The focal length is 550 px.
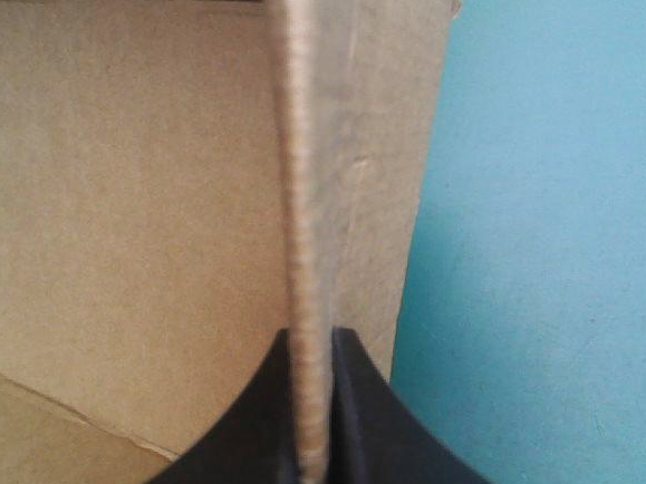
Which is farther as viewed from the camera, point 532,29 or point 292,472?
point 532,29

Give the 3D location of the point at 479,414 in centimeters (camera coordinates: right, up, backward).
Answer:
(8.9, -9.8, -32.2)

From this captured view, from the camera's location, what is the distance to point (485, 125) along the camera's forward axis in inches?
13.52

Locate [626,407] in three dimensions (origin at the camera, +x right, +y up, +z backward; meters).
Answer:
(0.162, -0.089, -0.305)

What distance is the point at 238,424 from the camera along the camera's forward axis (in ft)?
0.267

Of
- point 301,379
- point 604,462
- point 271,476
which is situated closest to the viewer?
point 271,476

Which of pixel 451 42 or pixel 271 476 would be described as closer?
pixel 271 476

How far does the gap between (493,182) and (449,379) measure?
12.1 centimetres

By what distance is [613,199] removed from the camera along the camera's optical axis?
320mm

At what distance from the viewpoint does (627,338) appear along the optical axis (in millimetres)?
309

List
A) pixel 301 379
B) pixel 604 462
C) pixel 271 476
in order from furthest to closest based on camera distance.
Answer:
pixel 604 462 > pixel 301 379 > pixel 271 476

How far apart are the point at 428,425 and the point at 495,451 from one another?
0.125 ft

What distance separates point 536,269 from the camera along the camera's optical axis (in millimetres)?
324

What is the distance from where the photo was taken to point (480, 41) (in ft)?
1.162

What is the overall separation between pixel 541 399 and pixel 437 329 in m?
0.066

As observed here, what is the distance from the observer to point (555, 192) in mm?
327

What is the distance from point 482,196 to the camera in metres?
0.337

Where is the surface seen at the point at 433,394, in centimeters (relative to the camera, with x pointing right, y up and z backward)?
(6.5, -8.9, -32.9)

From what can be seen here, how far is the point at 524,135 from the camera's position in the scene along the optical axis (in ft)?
1.106

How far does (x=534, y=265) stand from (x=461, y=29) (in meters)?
0.159

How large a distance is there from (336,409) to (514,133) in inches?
11.29

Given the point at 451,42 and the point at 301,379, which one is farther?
the point at 451,42

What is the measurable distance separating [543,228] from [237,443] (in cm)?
28.8
